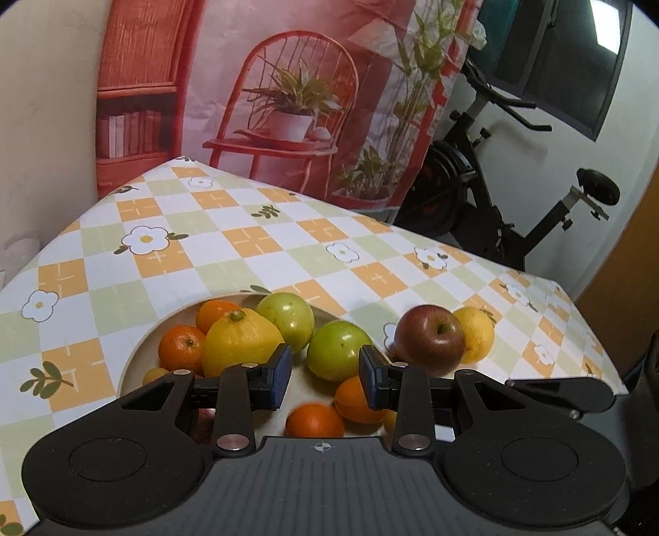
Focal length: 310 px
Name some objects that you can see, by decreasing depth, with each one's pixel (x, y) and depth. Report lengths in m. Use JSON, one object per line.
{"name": "black exercise bike", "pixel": [450, 193], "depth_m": 1.283}
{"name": "yellow round fruit", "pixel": [477, 326], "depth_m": 0.264}
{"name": "red apple", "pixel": [430, 337], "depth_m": 0.234}
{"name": "round beige plate", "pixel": [303, 386], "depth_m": 0.217}
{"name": "green apple", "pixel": [293, 318], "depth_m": 0.213}
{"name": "orange fruit", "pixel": [210, 311], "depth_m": 0.207}
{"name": "green apple", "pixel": [333, 352], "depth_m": 0.205}
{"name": "orange fruit", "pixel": [350, 402], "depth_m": 0.190}
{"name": "orange fruit", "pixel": [179, 347], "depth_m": 0.178}
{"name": "yellow round fruit", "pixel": [238, 337], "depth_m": 0.161}

